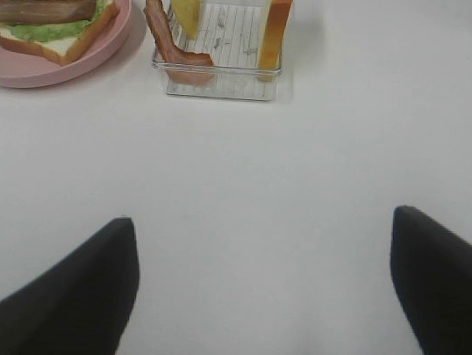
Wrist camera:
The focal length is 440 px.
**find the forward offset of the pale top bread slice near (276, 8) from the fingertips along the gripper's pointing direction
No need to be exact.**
33 centimeters

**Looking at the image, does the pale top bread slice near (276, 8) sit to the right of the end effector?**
yep

